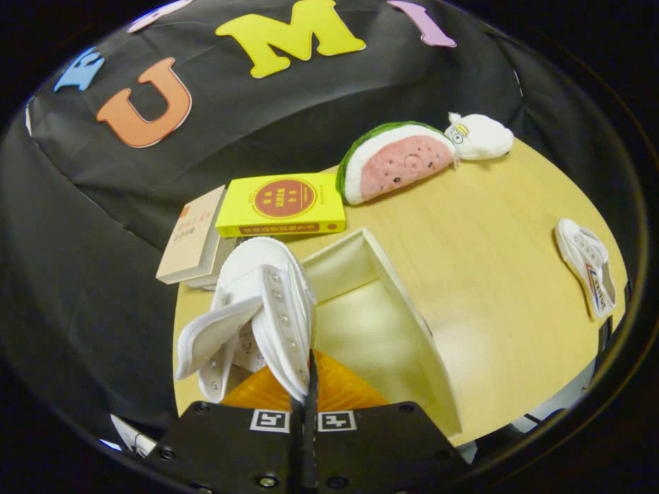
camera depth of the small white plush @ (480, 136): 38.0 centimetres
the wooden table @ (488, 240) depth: 33.8 centimetres
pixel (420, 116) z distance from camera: 59.9 centimetres
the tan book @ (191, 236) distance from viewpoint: 42.3 centimetres
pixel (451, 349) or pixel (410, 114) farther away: Pixel (410, 114)
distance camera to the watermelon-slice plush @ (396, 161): 40.2 centimetres
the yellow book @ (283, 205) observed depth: 43.9 centimetres
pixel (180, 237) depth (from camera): 44.2 centimetres
